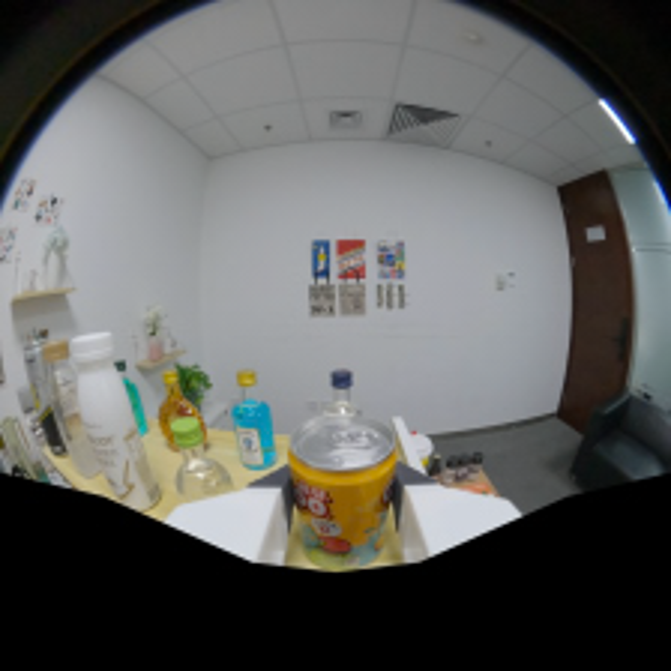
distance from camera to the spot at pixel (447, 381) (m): 1.98
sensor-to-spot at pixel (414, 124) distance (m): 1.37
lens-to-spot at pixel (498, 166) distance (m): 1.66
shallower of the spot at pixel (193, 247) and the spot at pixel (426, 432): spot at pixel (193, 247)
